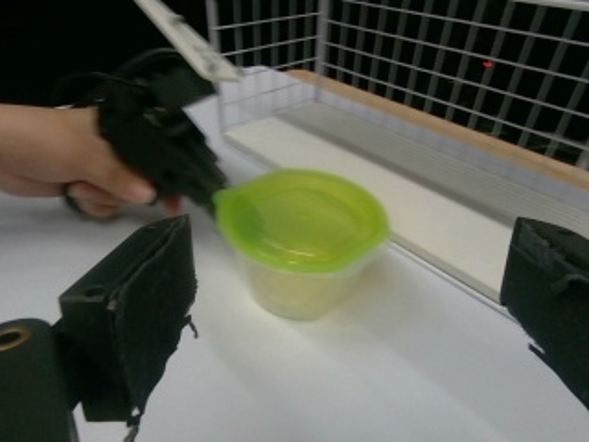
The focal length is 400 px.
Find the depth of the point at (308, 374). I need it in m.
0.231
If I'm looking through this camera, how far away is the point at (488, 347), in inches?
9.8
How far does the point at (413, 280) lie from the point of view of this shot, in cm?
29.5
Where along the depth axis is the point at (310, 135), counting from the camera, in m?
0.454
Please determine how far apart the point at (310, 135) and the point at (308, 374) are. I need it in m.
0.290
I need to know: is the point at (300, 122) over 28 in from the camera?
no
